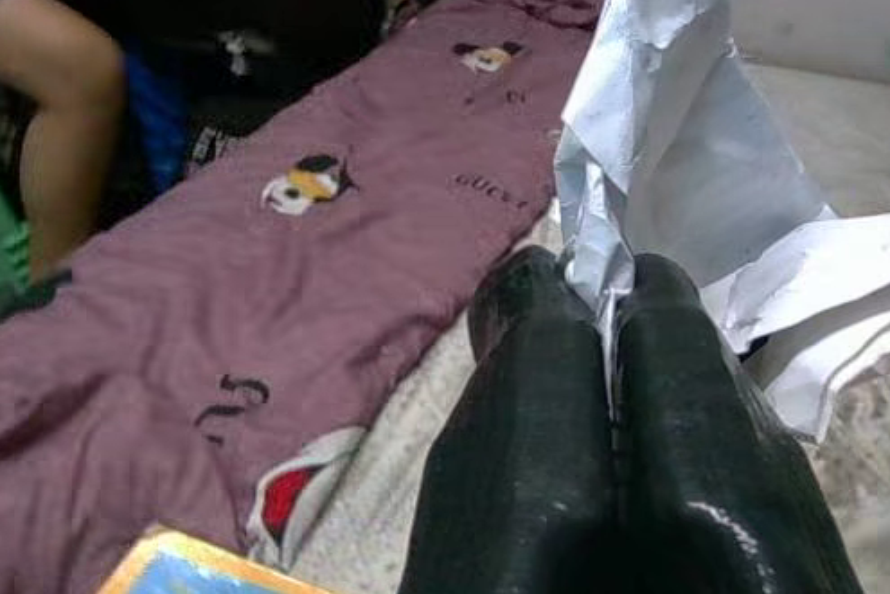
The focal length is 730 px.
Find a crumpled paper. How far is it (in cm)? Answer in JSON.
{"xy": [694, 186], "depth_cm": 13.1}
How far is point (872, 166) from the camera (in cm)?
99.6
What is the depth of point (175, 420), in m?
0.543
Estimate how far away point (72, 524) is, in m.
0.464
